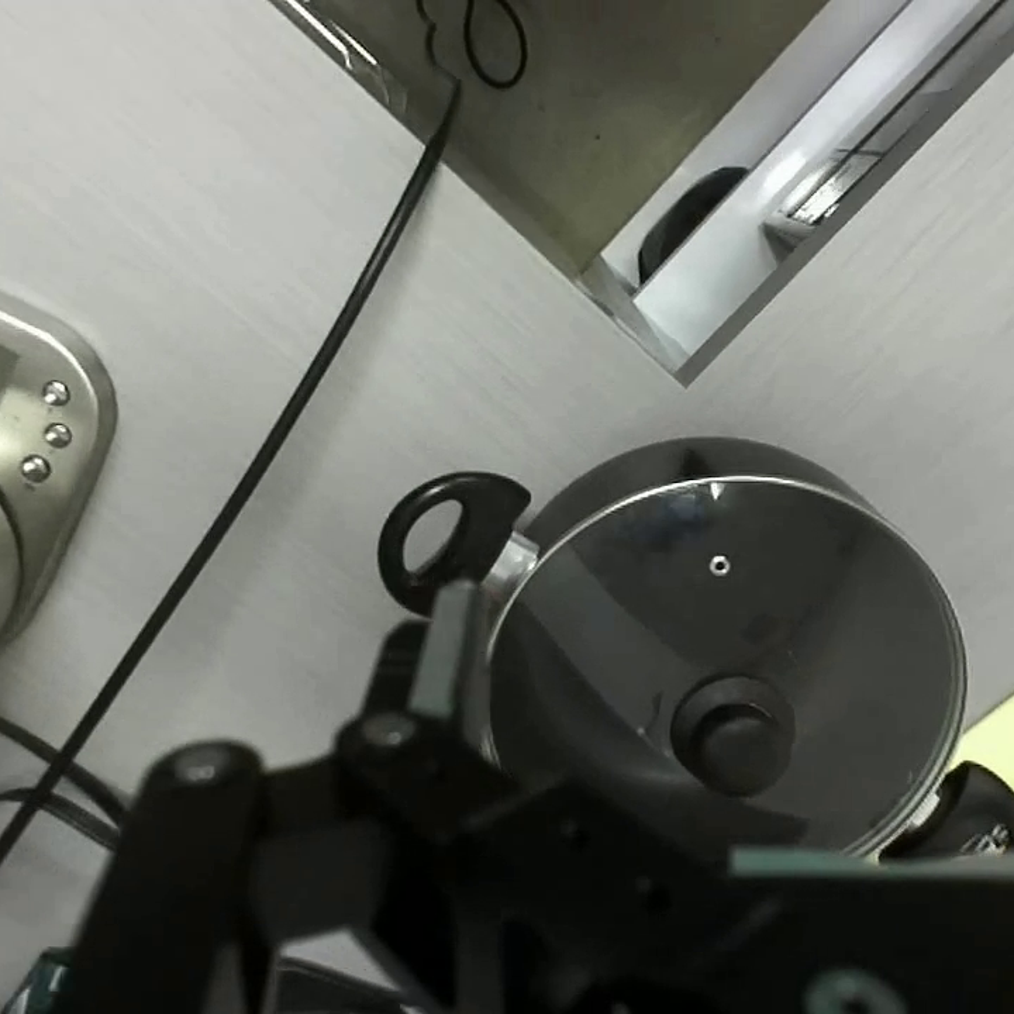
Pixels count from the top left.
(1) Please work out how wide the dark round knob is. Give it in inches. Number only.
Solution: 2.3
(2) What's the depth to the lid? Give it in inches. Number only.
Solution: 20.6
